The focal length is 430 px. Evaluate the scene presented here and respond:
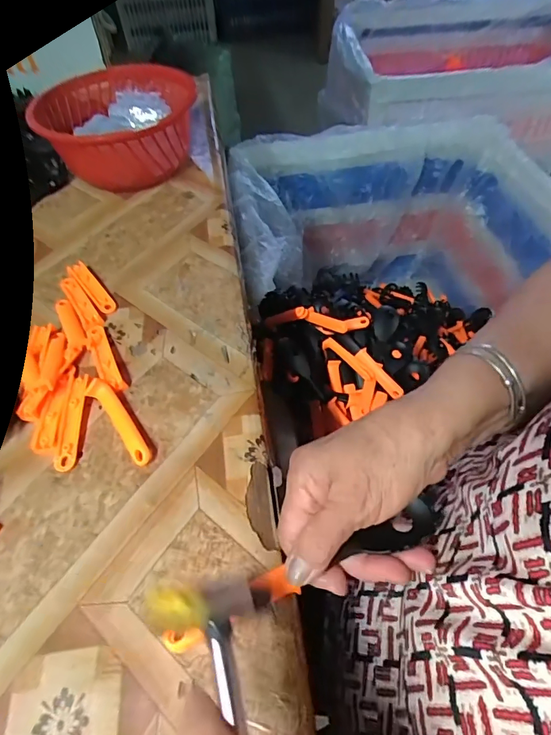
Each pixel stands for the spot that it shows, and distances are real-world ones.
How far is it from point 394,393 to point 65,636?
418 millimetres

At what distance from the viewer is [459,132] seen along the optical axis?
1107 millimetres

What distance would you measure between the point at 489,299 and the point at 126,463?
41.46 inches

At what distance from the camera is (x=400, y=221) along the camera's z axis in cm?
118.9

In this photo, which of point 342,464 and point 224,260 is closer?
point 342,464

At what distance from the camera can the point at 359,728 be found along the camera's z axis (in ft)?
0.89

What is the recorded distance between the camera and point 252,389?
329mm

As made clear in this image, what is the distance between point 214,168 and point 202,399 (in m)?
0.34

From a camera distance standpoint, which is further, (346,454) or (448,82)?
(448,82)

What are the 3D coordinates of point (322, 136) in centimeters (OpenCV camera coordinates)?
(11.6, -56.3, 105.1)

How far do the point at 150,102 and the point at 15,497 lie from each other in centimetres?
45.0

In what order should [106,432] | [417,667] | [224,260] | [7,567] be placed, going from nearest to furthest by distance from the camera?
1. [417,667]
2. [7,567]
3. [106,432]
4. [224,260]

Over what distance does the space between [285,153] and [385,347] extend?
676 millimetres

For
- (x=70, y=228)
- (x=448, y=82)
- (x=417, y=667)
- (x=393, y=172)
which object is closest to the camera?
(x=417, y=667)

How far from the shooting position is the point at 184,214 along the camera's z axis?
476 mm

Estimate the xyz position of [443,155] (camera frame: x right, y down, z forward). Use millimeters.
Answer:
(434, -547, 1114)

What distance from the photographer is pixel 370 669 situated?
0.922ft

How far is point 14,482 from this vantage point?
0.30 metres

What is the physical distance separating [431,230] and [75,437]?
1206 millimetres

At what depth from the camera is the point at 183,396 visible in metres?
0.33

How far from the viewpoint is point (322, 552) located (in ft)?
0.77

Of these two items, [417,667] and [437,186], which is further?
[437,186]

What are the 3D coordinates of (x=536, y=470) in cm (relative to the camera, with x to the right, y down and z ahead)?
(11.5, 4.6, 19.0)
